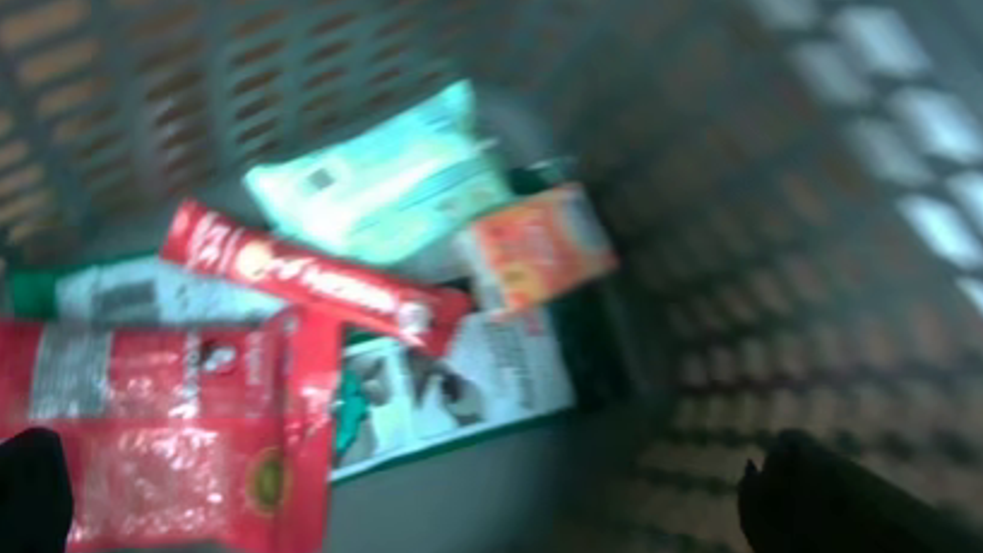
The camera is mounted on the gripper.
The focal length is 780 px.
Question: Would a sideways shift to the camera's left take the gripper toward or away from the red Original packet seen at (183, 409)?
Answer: toward

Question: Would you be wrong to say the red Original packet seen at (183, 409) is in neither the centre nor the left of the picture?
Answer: yes

